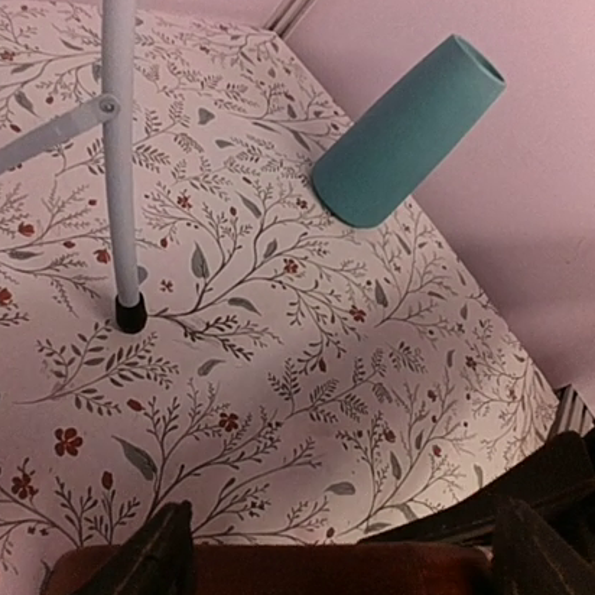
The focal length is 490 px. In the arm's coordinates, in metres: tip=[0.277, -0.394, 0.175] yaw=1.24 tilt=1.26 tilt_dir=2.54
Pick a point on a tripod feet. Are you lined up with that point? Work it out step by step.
Tripod feet: at (132, 316)
Spot straight below the gripper: (317, 536)
Gap right in the image ≈ -0.023 m
Gap up in the image ≈ 0.143 m
Image right, in the arm's axes = (cos(yaw), sin(yaw)) = (cos(1.24), sin(1.24)) = (0.325, 0.946)
Image up, in the arm's axes = (-sin(yaw), cos(yaw)) = (-0.946, 0.325)
Move = gap right × image right + gap up × image up = -0.023 × (0.325, 0.946) + 0.143 × (-0.946, 0.325) = (-0.143, 0.025) m
Goal = tip + move = (0.277, -0.394) + (-0.143, 0.025) = (0.134, -0.369) m
Distance to move = √((-0.143)² + 0.025²) = 0.145 m
Lined up (within 0.02 m)? 0.145 ≥ 0.02, so no
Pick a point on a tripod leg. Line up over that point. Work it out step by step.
Tripod leg: at (119, 214)
Spot straight below the gripper: (317, 536)
Gap right in the image ≈ -0.058 m
Gap up in the image ≈ 0.145 m
Image right, in the arm's axes = (cos(yaw), sin(yaw)) = (cos(1.24), sin(1.24)) = (0.325, 0.946)
Image up, in the arm's axes = (-sin(yaw), cos(yaw)) = (-0.946, 0.325)
Move = gap right × image right + gap up × image up = -0.058 × (0.325, 0.946) + 0.145 × (-0.946, 0.325) = (-0.156, -0.008) m
Goal = tip + move = (0.277, -0.394) + (-0.156, -0.008) = (0.121, -0.402) m
Distance to move = √((-0.156)² + (-0.008)²) = 0.156 m
Already lined up (within 0.02 m)? 0.156 ≥ 0.02, so no
